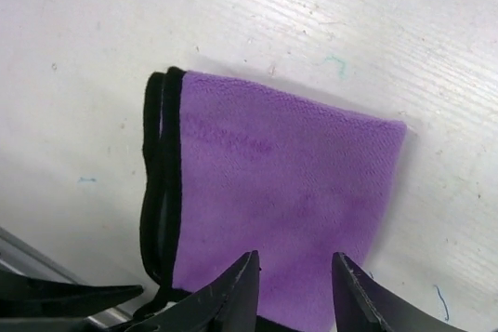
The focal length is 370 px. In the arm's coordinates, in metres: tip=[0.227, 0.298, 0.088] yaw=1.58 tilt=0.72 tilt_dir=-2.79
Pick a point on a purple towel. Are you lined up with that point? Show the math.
Purple towel: pixel (275, 173)
Going straight down, the gripper lands at: (328, 225)
Offset right in the image ≈ -0.030 m
Offset up in the image ≈ 0.029 m
Image right, in the arm's axes = (cos(yaw), sin(yaw)) = (cos(1.58), sin(1.58)) = (-0.009, 1.000)
Image up, in the arm's axes = (-sin(yaw), cos(yaw)) = (-1.000, -0.009)
Move = offset right × image right + offset up × image up = -0.030 × (-0.009, 1.000) + 0.029 × (-1.000, -0.009) = (-0.029, -0.030) m
Goal = tip + move = (0.227, 0.298) + (-0.029, -0.030) = (0.198, 0.268) m
Length of the move = √((-0.029)² + (-0.030)²) = 0.042 m
Lined up (within 0.02 m)? 0.042 ≥ 0.02, so no
